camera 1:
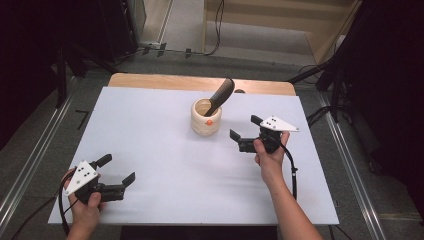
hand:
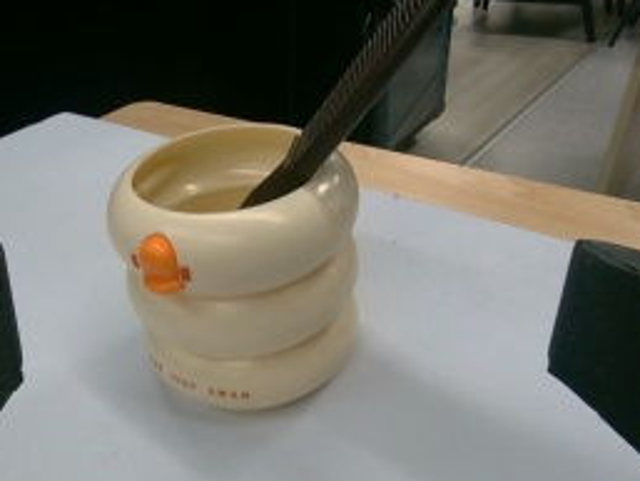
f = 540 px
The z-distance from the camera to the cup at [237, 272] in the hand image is 191 mm.
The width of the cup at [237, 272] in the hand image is 94 mm.
